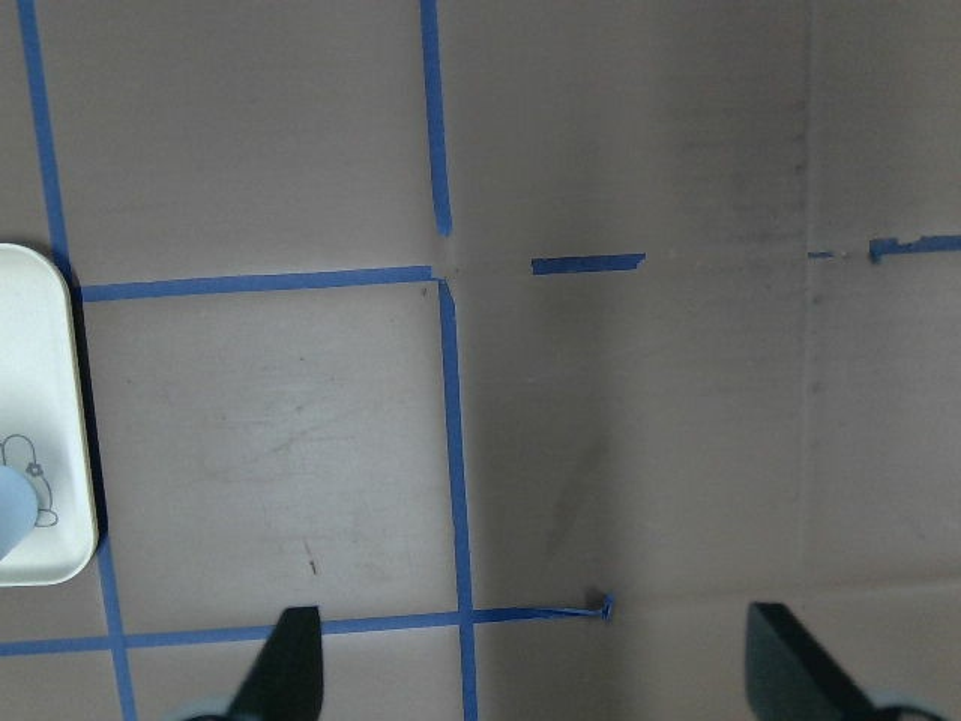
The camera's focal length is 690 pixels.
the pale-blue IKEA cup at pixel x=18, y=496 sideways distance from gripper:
12.3 in left
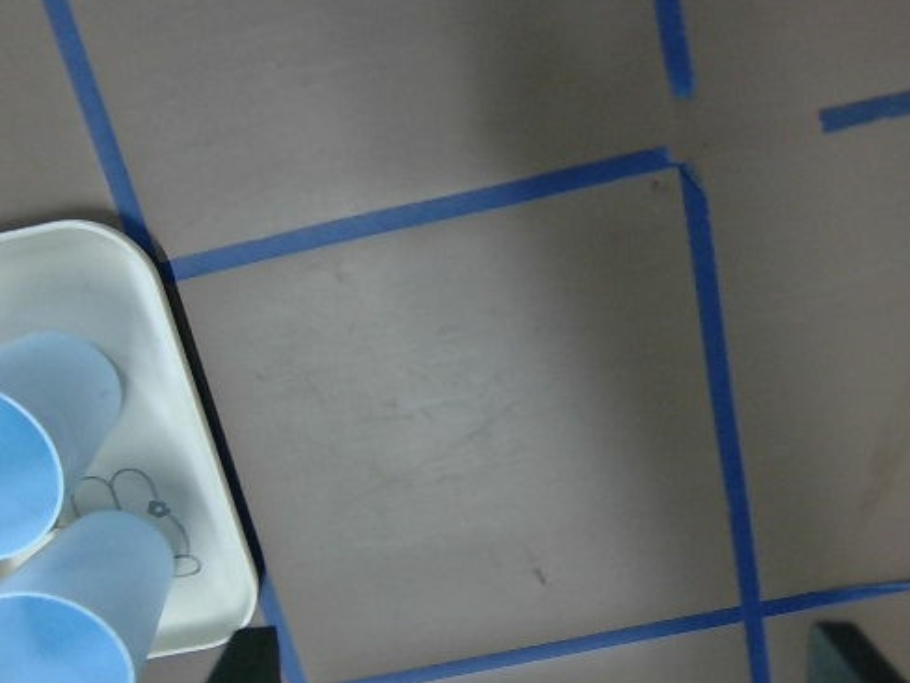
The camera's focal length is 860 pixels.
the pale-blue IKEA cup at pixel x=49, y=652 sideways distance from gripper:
7.6 in left
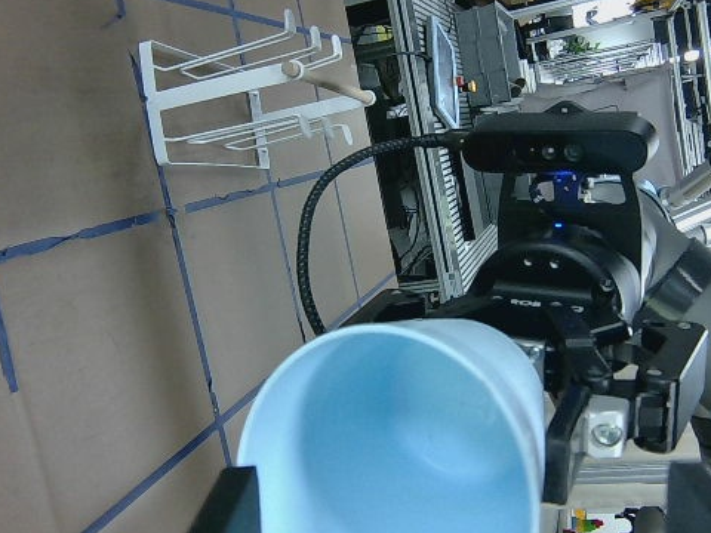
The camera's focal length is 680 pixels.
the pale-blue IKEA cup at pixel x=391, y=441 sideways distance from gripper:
0.8 in left
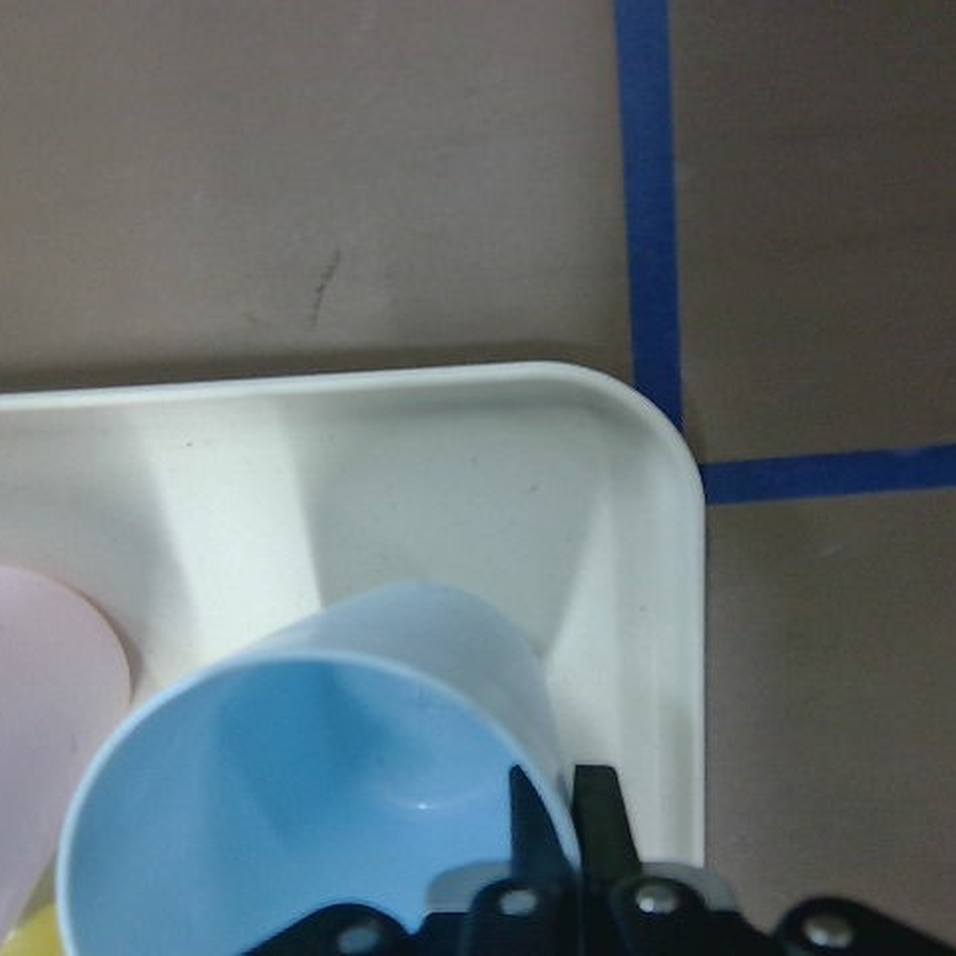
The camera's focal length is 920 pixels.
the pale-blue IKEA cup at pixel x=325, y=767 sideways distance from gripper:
2.0 in left
